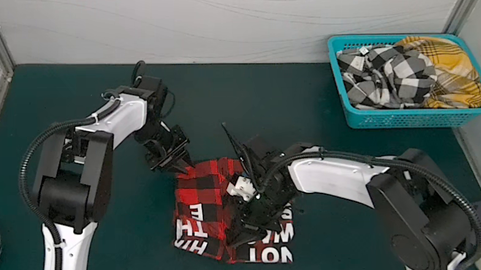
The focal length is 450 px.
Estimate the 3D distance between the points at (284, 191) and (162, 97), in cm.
34.2
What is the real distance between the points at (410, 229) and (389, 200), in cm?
3.9
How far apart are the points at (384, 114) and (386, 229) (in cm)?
54.9
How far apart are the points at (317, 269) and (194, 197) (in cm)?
28.2
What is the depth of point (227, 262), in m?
0.88
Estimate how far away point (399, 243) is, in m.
0.55
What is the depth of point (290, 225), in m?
0.89
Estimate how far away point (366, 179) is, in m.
0.57
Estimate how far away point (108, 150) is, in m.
0.61
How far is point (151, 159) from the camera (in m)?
0.95
